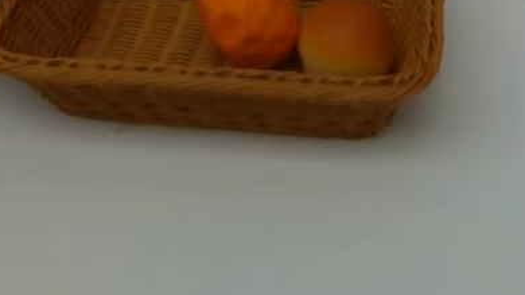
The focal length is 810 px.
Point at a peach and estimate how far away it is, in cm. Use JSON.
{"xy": [346, 38], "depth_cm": 49.1}
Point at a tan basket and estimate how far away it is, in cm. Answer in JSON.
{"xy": [221, 101], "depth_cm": 47.9}
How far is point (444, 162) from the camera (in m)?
0.485
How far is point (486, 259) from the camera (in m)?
0.433
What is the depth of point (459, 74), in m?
0.544
